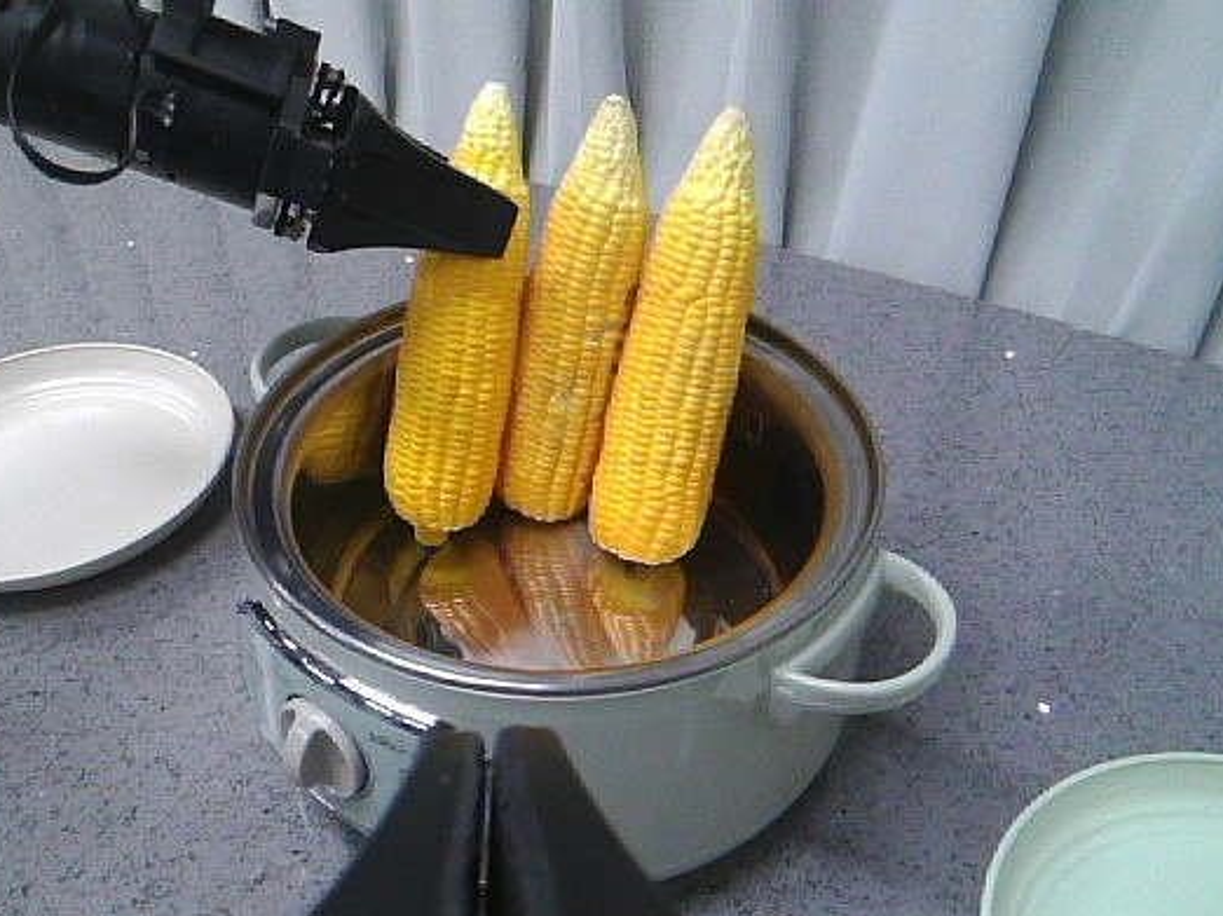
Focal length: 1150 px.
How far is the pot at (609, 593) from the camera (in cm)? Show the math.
Actual span ≈ 23.5 cm
Opposite edges: (245, 582), (952, 605)
Apparent span = √((952 − 245)² + (605 − 582)²) = 707 px
Distance from the camera = focal length × actual span ÷ apparent span = 1150 × 23.5 ÷ 707 = 38.2 cm
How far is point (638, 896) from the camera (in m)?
0.084
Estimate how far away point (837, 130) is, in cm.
72.5
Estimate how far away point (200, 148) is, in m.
0.372
